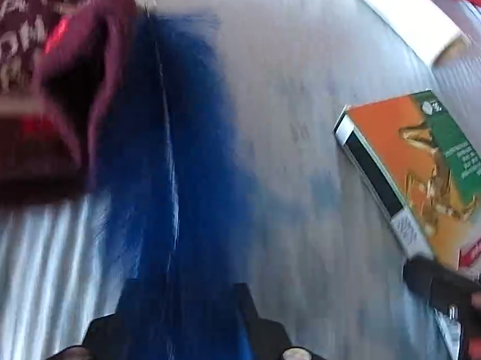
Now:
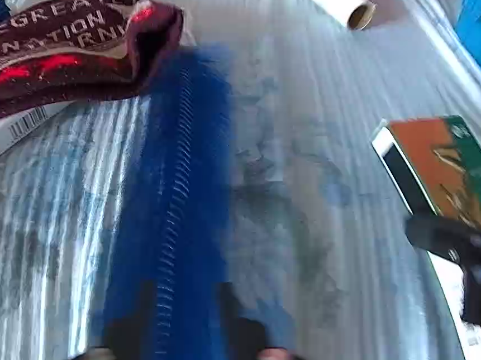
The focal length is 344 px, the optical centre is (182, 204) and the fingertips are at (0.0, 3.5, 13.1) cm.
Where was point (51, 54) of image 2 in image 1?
out of view
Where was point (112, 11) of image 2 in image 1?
[61, 17]
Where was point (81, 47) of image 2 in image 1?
out of view
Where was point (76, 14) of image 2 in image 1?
[4, 25]
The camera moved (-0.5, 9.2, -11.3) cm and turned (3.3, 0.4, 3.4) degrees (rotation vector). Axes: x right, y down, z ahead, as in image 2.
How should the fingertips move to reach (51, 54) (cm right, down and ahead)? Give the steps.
Match in image 1: out of view, so can't triangulate
Depth ≈ 22.8 cm
Right of the camera ≈ -9.9 cm
Down from the camera ≈ -11.3 cm
From the fingertips = (right, down, depth) − fingertips = (-9.9, -11.3, 22.8) − (0.0, 3.5, 13.1) = (-9.9, -14.8, 9.7) cm
If I closed now, would that point be between the fingertips? no
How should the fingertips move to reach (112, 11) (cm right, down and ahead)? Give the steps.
Match in image 1: (61, 17)
Lens distortion: noticeable, but triangulation still works here
Without the rotation = (61, 17) rotated by (-3.3, -0.4, -3.4) degrees = (52, 49)
Shift in x = 52 − 112 = -60 px
Pixels from centre = 52 − 182 = -130 px
Depth = (focal length × move right − pixels from centre × move ahead) / shift = (344 × (-0.5) − (-130) × (-11.3)) / (-60) = (-172 − 1469) / (-60) = -1641 / (-60) = 27.4 cm
Right of the camera ≈ -6.4 cm
Down from the camera ≈ -17.7 cm
From the fingertips = (right, down, depth) − fingertips = (-6.4, -17.7, 27.4) − (0.0, 3.5, 13.1) = (-6.4, -21.2, 14.3) cm
If I closed now, would that point be between the fingertips? no
